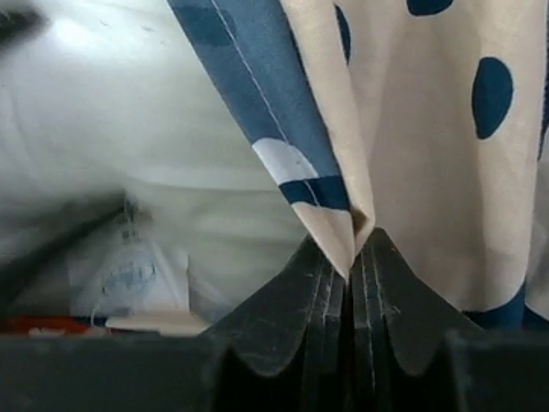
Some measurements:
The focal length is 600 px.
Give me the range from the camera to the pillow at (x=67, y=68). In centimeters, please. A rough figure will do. 16 cm
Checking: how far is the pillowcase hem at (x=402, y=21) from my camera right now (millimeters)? 146 mm
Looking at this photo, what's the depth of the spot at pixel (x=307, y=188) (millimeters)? 119 mm
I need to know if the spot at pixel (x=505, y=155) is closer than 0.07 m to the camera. no
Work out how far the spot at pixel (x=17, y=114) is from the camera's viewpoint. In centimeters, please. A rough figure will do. 17 cm
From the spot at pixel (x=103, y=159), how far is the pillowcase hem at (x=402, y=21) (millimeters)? 90 mm
